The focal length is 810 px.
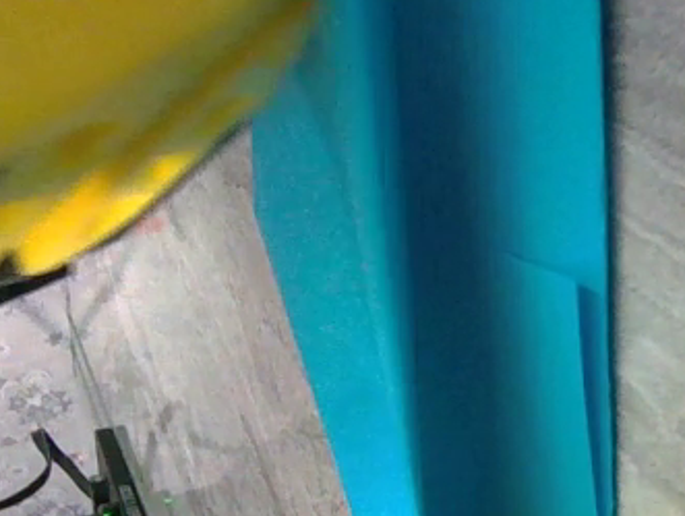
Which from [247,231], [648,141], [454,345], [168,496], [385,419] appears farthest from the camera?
[168,496]

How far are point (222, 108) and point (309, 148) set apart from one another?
0.017 meters

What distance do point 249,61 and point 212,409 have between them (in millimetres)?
161

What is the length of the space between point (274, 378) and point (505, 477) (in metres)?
0.095

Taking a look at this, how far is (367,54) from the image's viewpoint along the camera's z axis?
0.089m

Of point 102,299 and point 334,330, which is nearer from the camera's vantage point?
point 334,330

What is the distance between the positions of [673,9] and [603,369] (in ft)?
0.105

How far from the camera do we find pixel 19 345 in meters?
0.682

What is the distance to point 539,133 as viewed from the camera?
75 mm

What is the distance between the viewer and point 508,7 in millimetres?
75

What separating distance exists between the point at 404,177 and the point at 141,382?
0.943 feet

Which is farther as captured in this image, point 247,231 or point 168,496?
point 168,496

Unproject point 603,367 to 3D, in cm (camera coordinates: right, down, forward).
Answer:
(2.4, 1.0, 7.3)

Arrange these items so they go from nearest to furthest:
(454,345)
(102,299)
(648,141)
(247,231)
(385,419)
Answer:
(648,141), (454,345), (385,419), (247,231), (102,299)

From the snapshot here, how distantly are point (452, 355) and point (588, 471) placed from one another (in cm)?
2.0

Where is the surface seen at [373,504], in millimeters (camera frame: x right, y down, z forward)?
(5, 37, 121)

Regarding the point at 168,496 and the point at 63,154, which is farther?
the point at 168,496

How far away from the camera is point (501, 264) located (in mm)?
81

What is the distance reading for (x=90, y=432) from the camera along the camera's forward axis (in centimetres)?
67.0

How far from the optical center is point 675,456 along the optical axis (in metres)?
0.067

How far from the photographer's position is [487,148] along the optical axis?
0.080 m

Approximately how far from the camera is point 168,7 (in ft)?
0.246

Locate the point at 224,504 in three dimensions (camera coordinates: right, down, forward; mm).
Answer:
(-34, 72, 238)
